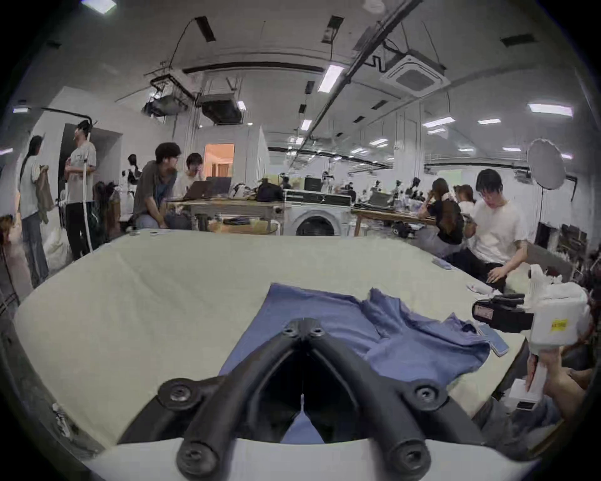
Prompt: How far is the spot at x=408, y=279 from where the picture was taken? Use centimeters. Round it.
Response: 63 cm

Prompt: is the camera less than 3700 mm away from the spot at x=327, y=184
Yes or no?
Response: yes

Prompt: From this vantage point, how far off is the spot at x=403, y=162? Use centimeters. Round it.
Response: 540 cm

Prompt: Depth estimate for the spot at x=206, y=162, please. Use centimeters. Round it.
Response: 533 cm

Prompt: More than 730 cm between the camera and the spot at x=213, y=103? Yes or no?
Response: no

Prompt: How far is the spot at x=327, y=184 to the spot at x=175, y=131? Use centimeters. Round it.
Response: 589 cm

